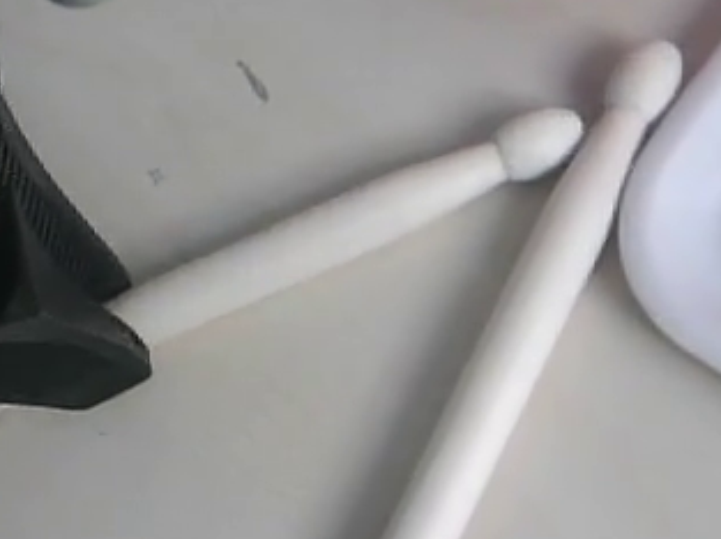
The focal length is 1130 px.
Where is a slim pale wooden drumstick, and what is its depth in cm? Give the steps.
Position in the image: (572, 231)
Endpoints: (490, 316), (550, 345)
Apparent size = √((550 - 490)² + (345 - 316)²) = 67 px
Actual size ≈ 1.4 cm
Distance from the camera = focal length · actual size / apparent size = 1130 · 1.4 / 67 = 23.6 cm
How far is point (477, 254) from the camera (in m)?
0.250
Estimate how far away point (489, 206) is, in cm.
25.2
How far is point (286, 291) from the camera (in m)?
0.257
